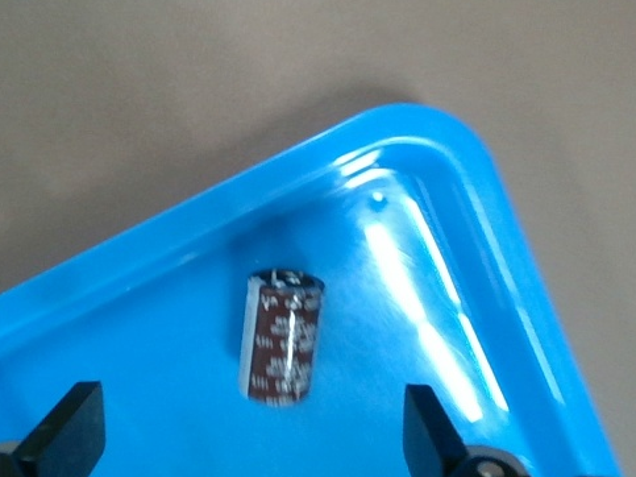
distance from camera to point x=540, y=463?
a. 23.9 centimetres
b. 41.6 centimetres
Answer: a. 23.9 centimetres
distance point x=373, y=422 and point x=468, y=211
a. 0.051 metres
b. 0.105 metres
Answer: b. 0.105 metres
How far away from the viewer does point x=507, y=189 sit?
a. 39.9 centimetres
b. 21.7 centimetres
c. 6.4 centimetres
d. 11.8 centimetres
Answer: b. 21.7 centimetres
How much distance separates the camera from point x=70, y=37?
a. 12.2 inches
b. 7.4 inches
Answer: b. 7.4 inches
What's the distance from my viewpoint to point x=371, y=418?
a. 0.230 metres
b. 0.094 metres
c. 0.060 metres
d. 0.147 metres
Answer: a. 0.230 metres
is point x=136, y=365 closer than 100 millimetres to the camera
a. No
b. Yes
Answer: a. No
